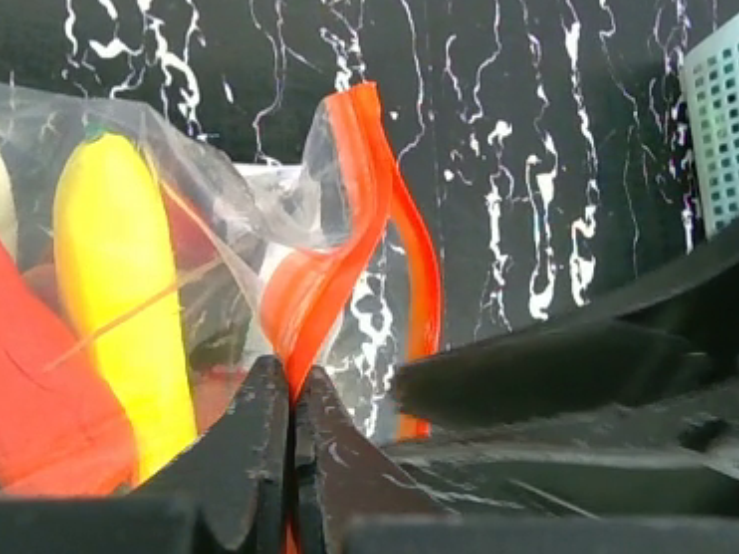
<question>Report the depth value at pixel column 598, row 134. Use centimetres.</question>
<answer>54.3 cm</answer>
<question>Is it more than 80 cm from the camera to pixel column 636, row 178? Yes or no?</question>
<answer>No</answer>
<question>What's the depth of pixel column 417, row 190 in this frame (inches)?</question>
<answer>17.7 in</answer>
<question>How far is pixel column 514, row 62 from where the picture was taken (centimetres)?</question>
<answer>50.4 cm</answer>
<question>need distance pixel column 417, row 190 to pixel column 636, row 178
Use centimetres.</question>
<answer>19.5 cm</answer>
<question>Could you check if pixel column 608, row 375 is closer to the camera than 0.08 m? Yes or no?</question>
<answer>No</answer>
